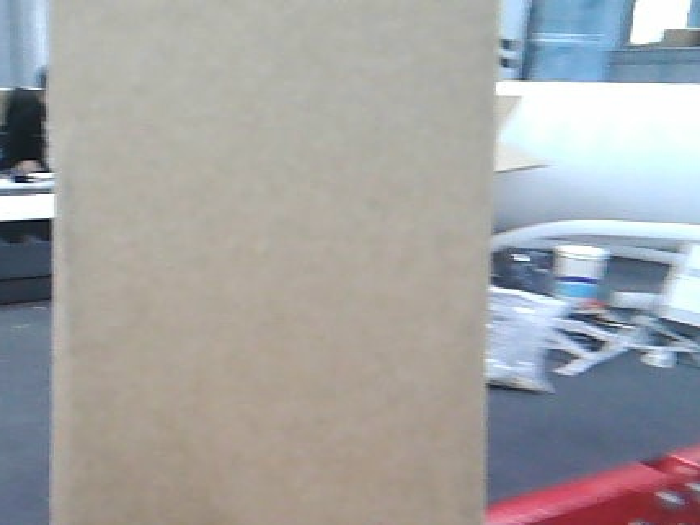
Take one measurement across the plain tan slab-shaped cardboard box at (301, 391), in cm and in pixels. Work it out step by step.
Physical size ≈ 4.9 cm
Edge pixels: (56, 391), (482, 391)
Size in the image = 482 - 56 = 426 px
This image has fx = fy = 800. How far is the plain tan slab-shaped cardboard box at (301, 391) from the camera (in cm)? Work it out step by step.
Distance = focal length · physical size / size in the image = 800 · 4.9 / 426 = 9.2 cm
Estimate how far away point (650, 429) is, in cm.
85.9
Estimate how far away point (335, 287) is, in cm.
9.2
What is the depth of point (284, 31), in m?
0.090
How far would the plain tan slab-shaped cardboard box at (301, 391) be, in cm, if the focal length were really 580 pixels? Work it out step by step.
Distance = focal length · physical size / size in the image = 580 · 4.9 / 426 = 6.7 cm
